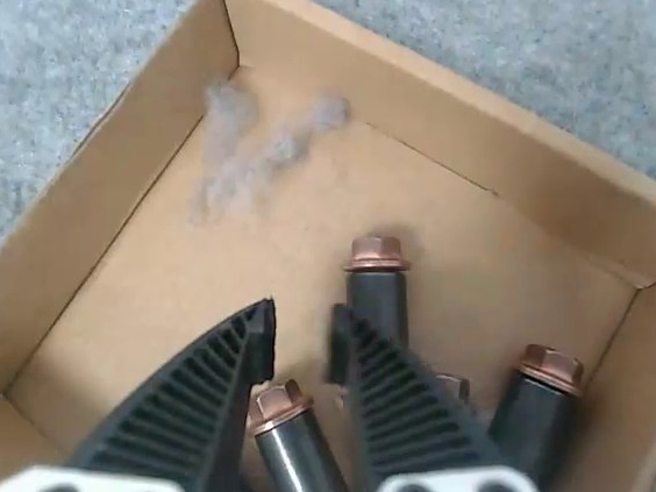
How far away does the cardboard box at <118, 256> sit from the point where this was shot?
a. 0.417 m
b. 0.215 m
b.
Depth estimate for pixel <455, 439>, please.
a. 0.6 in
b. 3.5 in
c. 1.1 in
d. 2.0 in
b.
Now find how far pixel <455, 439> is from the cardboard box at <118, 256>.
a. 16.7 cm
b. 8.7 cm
a.
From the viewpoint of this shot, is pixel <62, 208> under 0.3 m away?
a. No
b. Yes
b.
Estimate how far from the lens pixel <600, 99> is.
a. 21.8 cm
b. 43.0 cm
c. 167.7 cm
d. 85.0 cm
a.
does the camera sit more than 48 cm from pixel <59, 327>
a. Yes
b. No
b.
